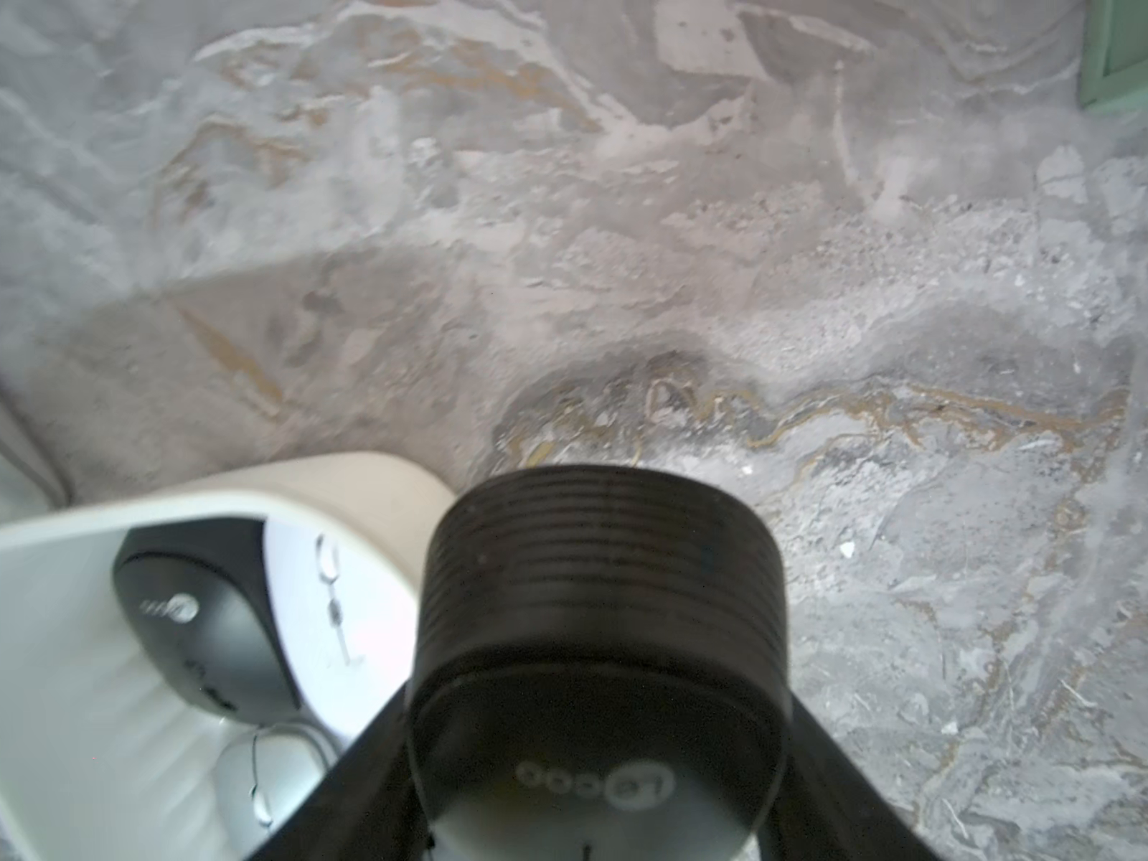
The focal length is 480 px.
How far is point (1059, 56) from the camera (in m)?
0.132
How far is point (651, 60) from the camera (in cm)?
14.1
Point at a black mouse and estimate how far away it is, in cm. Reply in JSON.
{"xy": [187, 569], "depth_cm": 16.3}
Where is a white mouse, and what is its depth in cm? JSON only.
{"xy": [345, 605], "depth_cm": 16.7}
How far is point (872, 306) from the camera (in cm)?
15.2
